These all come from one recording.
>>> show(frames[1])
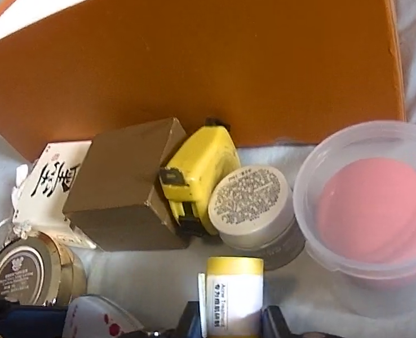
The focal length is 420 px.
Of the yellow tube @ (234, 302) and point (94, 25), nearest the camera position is the yellow tube @ (234, 302).
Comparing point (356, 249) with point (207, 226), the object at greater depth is point (207, 226).
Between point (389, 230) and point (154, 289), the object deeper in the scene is point (154, 289).
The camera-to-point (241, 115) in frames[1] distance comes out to 0.218 metres.
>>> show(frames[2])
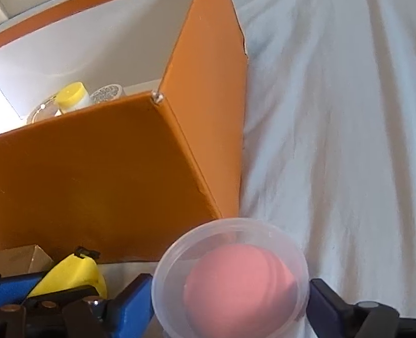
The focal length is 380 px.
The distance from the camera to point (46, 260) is 0.225 metres.
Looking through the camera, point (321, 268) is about 0.190 metres away.
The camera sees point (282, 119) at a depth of 0.278 metres.
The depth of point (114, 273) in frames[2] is 0.227 metres.
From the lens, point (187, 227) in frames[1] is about 0.202 metres away.
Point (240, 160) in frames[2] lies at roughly 0.257 metres from the camera.
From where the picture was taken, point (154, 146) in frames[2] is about 0.158 metres away.
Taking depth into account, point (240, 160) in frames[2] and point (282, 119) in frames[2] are 0.050 metres apart.
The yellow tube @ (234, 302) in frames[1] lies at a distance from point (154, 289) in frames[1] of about 0.092 metres.
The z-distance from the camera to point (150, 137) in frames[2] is 0.154 metres.
